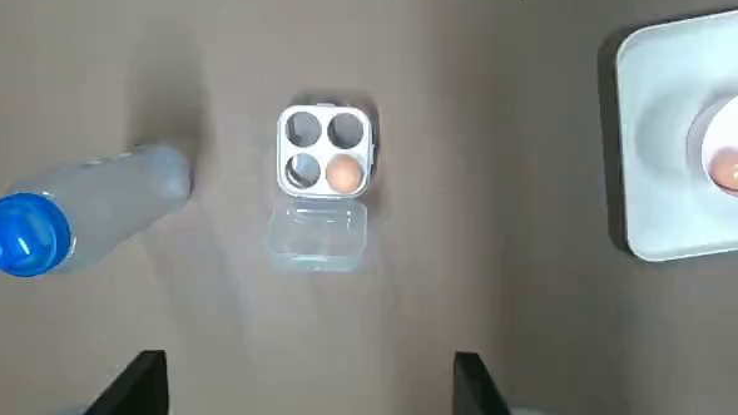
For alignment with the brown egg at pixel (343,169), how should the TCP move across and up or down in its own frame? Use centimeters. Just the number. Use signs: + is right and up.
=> [0.7, 3.7]
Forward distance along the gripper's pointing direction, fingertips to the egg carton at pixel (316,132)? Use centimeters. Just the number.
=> 41.0
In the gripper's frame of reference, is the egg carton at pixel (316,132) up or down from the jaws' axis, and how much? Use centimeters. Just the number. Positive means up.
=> 7.8
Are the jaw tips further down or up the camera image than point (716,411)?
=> up
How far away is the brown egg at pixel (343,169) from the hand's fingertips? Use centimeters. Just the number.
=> 38.7
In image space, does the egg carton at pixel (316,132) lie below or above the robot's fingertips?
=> above
